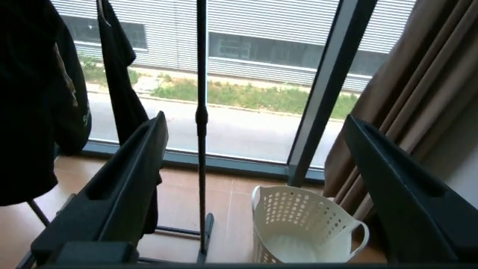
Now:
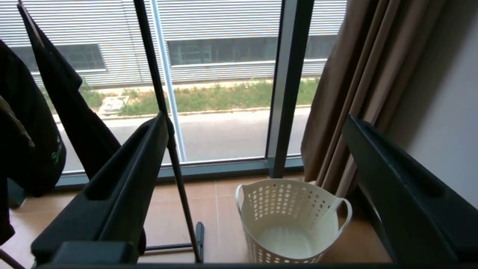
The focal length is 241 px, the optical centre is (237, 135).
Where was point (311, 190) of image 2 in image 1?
[328, 206]
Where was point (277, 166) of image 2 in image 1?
[297, 175]
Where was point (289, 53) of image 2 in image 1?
[332, 63]
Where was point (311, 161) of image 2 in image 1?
[334, 178]
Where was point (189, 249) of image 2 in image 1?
[196, 237]
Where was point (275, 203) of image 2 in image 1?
[289, 211]
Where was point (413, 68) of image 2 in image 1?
[465, 100]
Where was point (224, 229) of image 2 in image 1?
[233, 226]
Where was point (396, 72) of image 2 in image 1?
[445, 101]
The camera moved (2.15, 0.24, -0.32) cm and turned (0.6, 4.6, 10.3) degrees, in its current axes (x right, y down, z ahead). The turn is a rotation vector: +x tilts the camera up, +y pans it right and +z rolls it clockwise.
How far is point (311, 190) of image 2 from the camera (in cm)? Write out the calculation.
Match in image 1: (328, 206)
Lens distortion: small
Without the rotation = (328, 206) rotated by (-0.6, -4.6, -10.3) degrees = (318, 191)
Shift in x = 318 - 311 = 7 px, too small to triangulate
Estimated depth ~ 72.6 cm
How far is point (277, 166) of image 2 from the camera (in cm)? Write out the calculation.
Match in image 1: (297, 175)
Lens distortion: small
Without the rotation = (297, 175) rotated by (-0.6, -4.6, -10.3) degrees = (283, 167)
Shift in x = 283 - 277 = 6 px, too small to triangulate
Estimated depth ~ 88.4 cm
